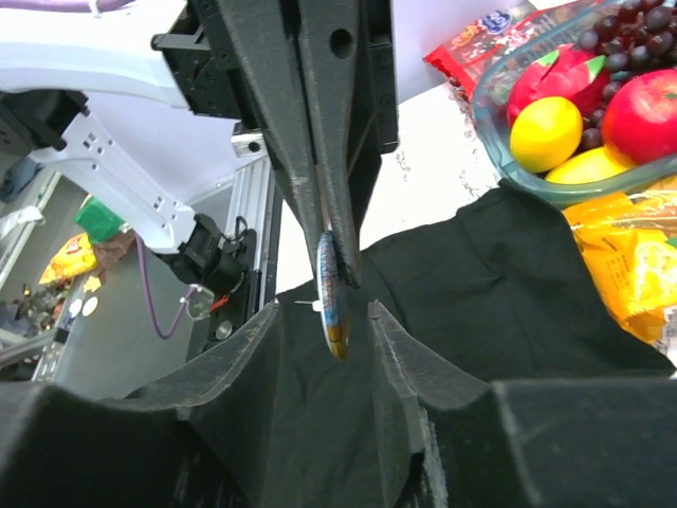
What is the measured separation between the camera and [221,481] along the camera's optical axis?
7.1cm

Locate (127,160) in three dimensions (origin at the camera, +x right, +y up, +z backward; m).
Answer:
(-0.247, 0.110, -0.475)

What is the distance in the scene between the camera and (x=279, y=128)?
14.2cm

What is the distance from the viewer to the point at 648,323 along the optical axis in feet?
1.04

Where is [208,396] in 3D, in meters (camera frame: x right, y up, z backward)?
(-0.022, -0.023, -0.069)

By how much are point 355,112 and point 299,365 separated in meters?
0.40

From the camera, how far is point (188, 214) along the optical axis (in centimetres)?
55.7

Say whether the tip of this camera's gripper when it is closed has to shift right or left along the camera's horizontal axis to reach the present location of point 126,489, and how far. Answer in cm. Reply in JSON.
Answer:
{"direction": "left", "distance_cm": 1.9}

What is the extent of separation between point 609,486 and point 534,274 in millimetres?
402

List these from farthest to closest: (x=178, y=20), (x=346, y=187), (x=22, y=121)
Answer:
1. (x=22, y=121)
2. (x=178, y=20)
3. (x=346, y=187)

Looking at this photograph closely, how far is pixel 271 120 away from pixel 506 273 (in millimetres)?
361

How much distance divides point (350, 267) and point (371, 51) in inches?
3.51

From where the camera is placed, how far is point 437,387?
2.91 inches

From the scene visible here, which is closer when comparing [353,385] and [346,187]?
[346,187]

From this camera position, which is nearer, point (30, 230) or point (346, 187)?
point (346, 187)

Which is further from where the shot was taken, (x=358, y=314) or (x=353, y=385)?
(x=358, y=314)

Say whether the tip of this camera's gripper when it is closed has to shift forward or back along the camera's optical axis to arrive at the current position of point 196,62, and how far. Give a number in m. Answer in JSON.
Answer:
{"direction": "forward", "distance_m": 0.108}

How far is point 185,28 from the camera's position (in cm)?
26.3

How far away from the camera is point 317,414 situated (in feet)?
1.54

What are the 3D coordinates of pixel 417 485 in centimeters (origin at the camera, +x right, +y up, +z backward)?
(1.2, -3.6, -6.5)

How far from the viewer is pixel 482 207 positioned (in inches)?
18.80

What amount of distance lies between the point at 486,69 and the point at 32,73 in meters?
0.51

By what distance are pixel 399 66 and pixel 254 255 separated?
0.40m

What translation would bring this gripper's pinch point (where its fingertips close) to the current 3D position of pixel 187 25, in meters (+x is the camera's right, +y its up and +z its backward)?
(-0.092, 0.167, -0.114)

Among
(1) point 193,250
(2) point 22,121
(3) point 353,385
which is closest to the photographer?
(2) point 22,121

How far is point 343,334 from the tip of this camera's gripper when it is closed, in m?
0.02

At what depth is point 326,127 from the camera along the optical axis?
0.14m
